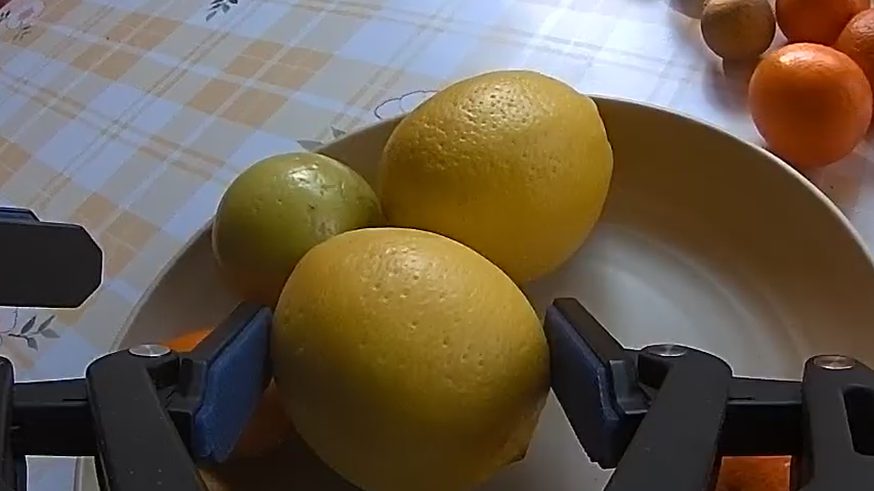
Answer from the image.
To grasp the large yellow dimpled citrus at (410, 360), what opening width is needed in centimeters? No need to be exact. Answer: 5 cm wide.
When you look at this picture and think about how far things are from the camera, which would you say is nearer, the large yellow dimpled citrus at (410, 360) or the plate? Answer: Going with the large yellow dimpled citrus.
